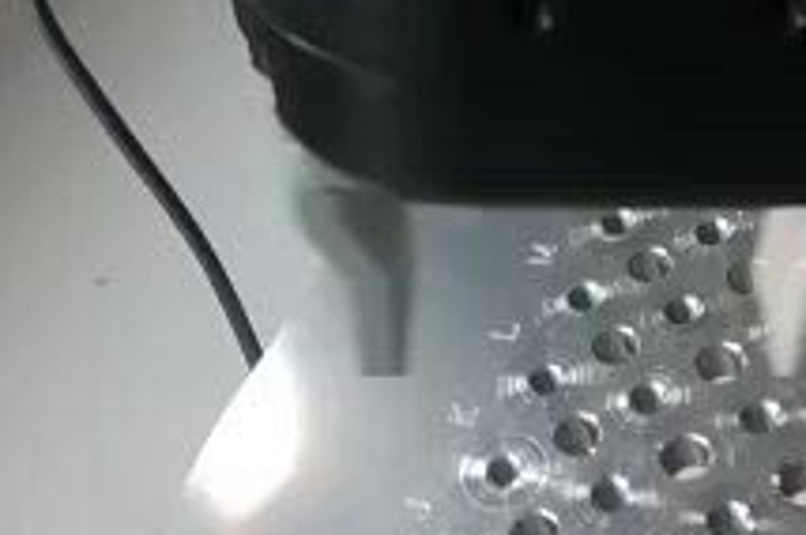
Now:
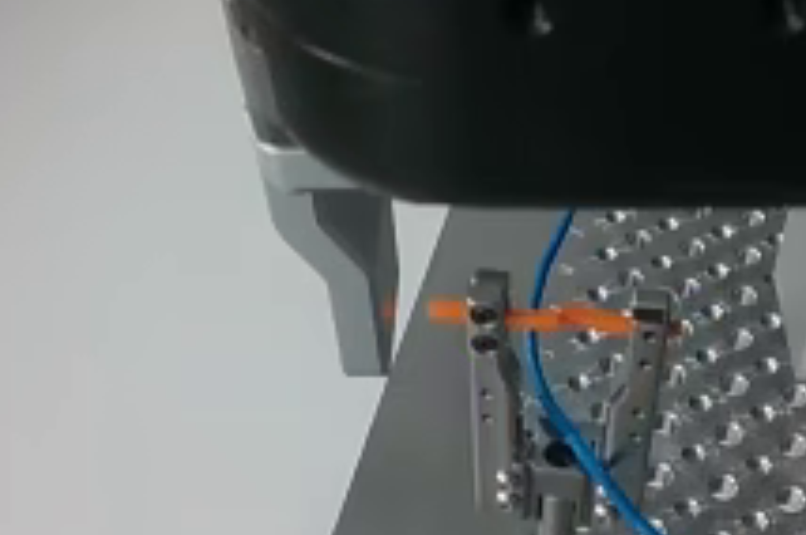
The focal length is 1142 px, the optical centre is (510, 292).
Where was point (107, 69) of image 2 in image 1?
out of view
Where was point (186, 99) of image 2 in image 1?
out of view
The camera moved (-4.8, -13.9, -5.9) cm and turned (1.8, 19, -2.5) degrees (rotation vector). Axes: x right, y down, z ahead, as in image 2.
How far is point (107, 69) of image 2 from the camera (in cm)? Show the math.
Same point in image 1: out of view, so can't triangulate
Depth: about 57.3 cm
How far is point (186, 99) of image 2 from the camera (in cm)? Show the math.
Same point in image 1: out of view, so can't triangulate
Depth: about 55.7 cm
